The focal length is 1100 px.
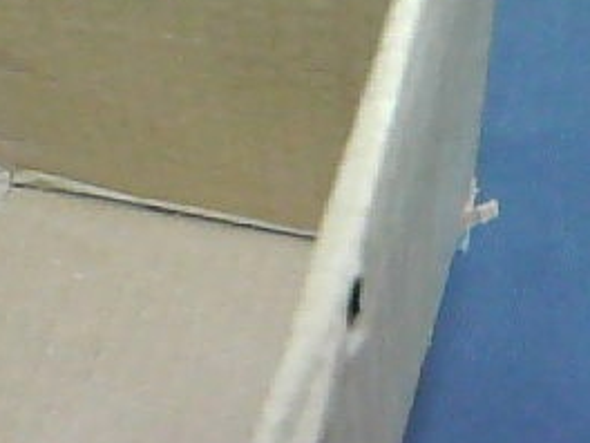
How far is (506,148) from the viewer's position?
1.717 feet

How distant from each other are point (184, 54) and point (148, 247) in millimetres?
74

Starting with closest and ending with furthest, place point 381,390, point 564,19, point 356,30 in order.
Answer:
1. point 381,390
2. point 356,30
3. point 564,19

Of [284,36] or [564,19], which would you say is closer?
[284,36]

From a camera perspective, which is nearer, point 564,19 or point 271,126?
point 271,126

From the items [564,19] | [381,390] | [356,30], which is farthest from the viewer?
[564,19]

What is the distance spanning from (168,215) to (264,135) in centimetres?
5.4

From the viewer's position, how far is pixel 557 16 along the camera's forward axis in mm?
577

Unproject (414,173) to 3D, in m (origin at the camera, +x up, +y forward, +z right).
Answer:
(0.006, 0.148, 0.016)

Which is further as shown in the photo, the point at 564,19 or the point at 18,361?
the point at 564,19

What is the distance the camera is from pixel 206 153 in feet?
1.05

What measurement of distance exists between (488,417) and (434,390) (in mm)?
30

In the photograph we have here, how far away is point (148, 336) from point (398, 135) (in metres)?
0.21

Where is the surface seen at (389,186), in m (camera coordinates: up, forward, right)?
(0.004, 0.122, 0.010)

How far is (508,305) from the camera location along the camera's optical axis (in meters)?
0.54

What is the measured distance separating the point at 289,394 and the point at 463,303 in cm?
41.0

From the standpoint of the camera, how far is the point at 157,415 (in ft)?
1.01

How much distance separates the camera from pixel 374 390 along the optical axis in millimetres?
148

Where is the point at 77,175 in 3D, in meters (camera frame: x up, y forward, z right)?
(0.014, 0.347, -0.069)

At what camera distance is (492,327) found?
550mm

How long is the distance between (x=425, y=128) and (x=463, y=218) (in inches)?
10.49

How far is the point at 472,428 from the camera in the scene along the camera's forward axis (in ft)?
1.64

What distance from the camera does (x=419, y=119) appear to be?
0.453ft
